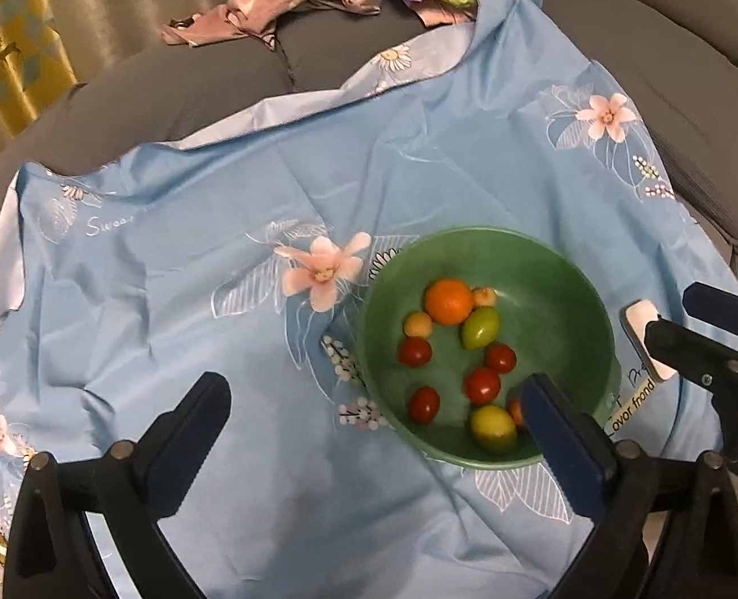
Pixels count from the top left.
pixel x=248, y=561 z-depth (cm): 22.6
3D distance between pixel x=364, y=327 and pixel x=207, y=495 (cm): 22.0
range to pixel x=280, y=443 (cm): 28.5
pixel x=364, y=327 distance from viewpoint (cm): 25.2
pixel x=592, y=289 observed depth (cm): 25.0
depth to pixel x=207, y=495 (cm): 25.9
